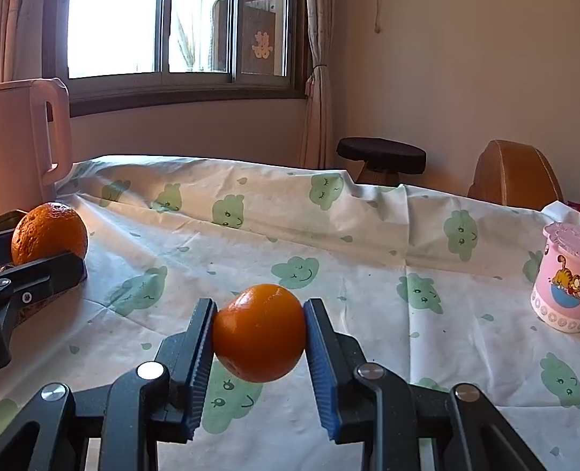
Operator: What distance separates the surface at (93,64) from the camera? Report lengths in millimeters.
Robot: 1068
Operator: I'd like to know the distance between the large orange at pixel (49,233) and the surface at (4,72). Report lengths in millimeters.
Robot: 1047
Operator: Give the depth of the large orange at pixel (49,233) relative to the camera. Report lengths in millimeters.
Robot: 128
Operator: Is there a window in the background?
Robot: Yes, there is a window in the background.
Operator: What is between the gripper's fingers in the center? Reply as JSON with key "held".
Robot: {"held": "orange fruit"}
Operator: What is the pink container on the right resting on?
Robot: The pink container is on a table covered with a white and green patterned cloth.
